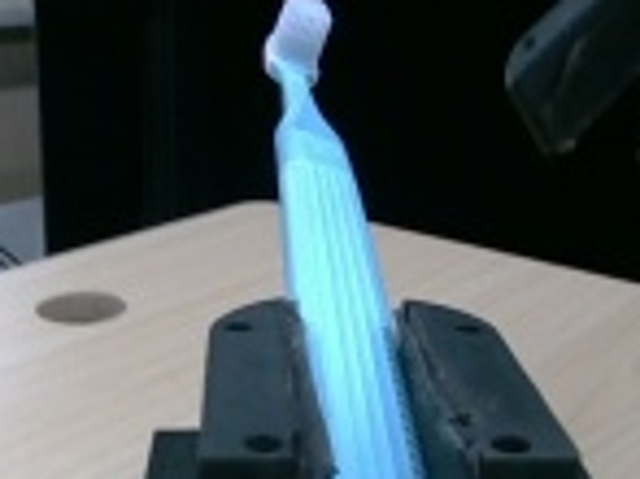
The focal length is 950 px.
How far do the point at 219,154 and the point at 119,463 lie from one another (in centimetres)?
119.8

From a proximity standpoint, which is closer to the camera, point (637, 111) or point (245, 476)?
point (245, 476)

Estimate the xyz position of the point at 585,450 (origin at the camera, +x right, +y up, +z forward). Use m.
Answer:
(0.106, -0.085, 0.378)

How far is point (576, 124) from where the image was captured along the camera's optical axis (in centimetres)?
21.2

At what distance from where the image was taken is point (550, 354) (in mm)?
467

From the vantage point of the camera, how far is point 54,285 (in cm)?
54.2

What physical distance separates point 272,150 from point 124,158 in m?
0.244

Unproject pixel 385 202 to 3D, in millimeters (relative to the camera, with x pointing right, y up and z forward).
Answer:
(93, 52, 1386)

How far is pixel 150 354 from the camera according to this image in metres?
0.452

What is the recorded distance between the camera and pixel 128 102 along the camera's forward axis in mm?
1488

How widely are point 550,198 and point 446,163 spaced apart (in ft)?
0.504

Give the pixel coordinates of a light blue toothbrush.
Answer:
[337, 315]

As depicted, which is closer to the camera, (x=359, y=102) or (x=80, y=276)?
(x=80, y=276)

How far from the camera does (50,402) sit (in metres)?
0.400

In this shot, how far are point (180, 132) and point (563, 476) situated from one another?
143.1 centimetres

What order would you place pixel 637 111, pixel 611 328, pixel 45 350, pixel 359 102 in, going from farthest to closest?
pixel 359 102
pixel 637 111
pixel 611 328
pixel 45 350

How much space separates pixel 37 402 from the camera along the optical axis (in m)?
0.399

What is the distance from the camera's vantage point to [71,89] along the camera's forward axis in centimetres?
144.4
